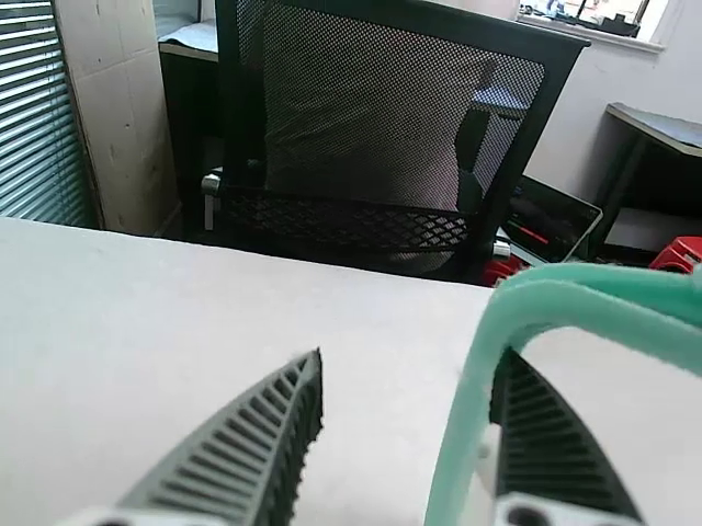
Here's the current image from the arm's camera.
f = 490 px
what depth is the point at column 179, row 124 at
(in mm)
1390

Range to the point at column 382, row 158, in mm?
685

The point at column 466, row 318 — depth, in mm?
441

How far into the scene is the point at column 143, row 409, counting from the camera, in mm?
302

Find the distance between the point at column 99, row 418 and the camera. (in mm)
292

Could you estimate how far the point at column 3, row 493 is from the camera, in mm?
243

